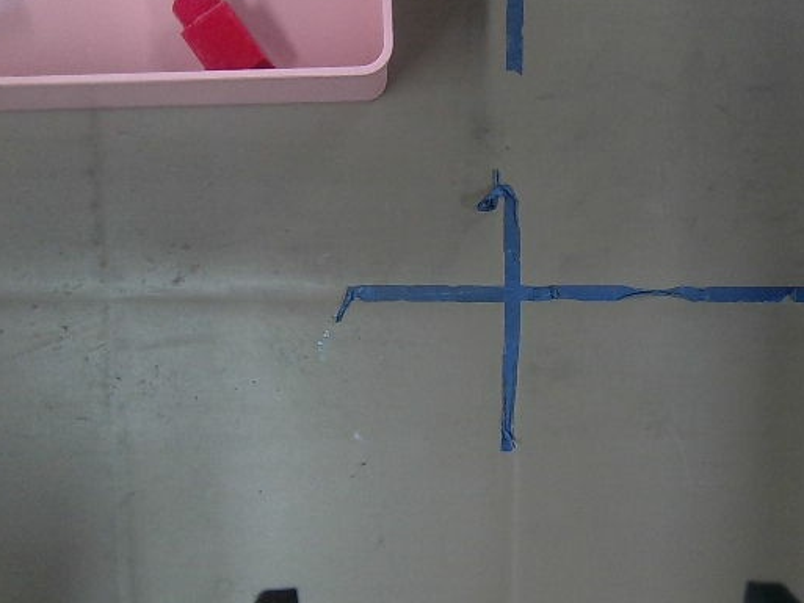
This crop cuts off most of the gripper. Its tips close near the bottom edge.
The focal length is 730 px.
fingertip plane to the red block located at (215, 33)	266 millimeters.
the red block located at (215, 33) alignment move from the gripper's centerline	Left 150 millimeters / up 199 millimeters.
